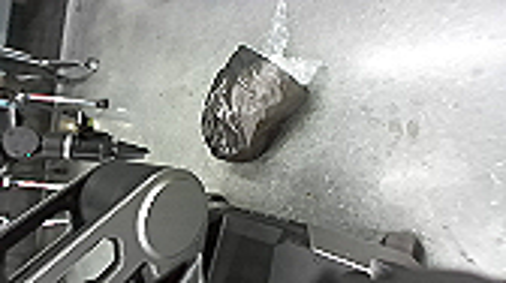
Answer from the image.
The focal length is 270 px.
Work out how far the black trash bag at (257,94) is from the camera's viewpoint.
Approximately 71.5 cm
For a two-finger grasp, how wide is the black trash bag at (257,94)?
Approximately 23.0 cm
